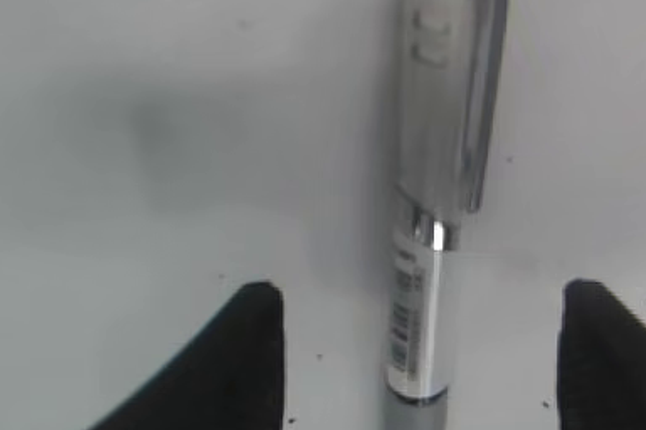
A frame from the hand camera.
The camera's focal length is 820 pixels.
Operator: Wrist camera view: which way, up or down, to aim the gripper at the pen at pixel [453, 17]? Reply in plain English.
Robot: Direction: up.
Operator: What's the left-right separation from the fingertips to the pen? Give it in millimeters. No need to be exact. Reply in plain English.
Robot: Roughly 4 millimetres to the right for the pen.
